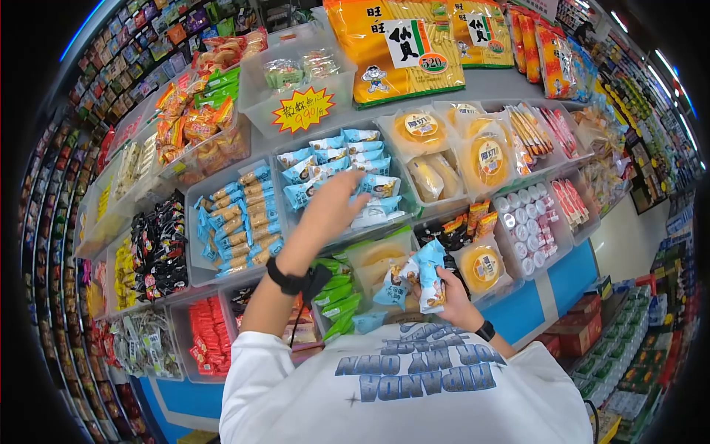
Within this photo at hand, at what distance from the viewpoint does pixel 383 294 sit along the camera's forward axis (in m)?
0.470

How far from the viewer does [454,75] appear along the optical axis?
559 mm

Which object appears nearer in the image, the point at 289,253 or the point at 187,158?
the point at 289,253

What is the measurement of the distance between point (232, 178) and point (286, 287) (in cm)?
42.9

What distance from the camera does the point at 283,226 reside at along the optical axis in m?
0.506

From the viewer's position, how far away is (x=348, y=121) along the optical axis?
0.561 m

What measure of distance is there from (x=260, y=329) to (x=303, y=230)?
7.52 inches

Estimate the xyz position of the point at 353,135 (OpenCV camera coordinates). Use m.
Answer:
(-0.034, -0.247, 0.561)

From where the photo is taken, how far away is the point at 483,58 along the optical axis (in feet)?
2.034

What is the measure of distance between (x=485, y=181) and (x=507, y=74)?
0.662 metres

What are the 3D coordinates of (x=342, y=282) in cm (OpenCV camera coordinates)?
(-6.0, 13.5, 56.8)

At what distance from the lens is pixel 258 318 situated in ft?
1.065

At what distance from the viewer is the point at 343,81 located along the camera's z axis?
0.505 meters

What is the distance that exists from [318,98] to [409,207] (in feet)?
1.171

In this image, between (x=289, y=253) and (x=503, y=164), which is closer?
(x=289, y=253)

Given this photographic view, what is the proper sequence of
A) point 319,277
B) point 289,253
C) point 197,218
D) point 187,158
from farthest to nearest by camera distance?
1. point 197,218
2. point 187,158
3. point 319,277
4. point 289,253

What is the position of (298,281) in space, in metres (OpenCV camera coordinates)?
(-0.102, 0.078, 0.326)

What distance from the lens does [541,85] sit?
64.1 centimetres

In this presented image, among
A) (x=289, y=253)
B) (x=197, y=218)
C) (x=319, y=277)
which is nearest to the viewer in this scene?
(x=289, y=253)

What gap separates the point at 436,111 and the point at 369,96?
184 millimetres

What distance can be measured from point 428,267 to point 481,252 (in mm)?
316

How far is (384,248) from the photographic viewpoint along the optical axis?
0.531m
